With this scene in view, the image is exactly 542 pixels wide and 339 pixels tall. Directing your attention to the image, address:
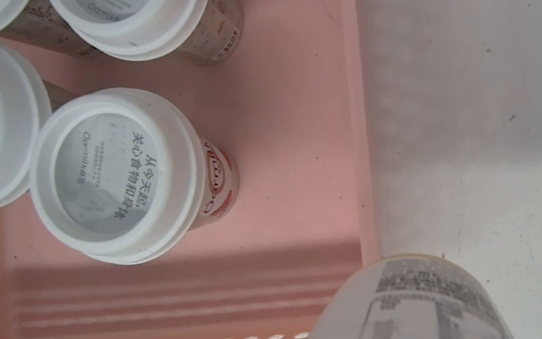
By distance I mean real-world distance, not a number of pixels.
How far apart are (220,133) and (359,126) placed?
4.62 inches

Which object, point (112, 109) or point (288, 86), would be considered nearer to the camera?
point (112, 109)

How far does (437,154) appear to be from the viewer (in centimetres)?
23.5

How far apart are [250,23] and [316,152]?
0.084 meters

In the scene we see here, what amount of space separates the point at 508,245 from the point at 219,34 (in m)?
0.197

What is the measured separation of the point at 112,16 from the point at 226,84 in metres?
0.075

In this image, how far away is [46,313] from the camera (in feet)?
1.000

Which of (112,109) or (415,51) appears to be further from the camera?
(415,51)

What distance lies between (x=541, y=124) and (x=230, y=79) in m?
0.187

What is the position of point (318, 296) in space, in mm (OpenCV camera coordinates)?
(29, 70, 249)

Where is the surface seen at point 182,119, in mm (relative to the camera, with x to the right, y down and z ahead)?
(-38, -21, 213)

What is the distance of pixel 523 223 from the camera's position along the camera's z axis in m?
0.218

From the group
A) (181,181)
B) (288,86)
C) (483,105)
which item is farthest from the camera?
(288,86)

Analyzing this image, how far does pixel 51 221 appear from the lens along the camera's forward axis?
21.3cm

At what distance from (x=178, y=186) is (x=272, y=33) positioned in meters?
0.114

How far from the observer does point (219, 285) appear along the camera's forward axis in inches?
10.58

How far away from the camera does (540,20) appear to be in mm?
222

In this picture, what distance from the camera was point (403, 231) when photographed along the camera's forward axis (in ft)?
0.783

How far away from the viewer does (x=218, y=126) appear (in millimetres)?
274

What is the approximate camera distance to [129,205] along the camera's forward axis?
20.6 centimetres

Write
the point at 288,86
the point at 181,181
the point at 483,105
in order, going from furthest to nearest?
the point at 288,86 → the point at 483,105 → the point at 181,181

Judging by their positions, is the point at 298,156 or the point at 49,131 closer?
the point at 49,131

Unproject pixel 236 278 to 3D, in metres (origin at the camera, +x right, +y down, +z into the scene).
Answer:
(-0.018, 0.061, 0.266)
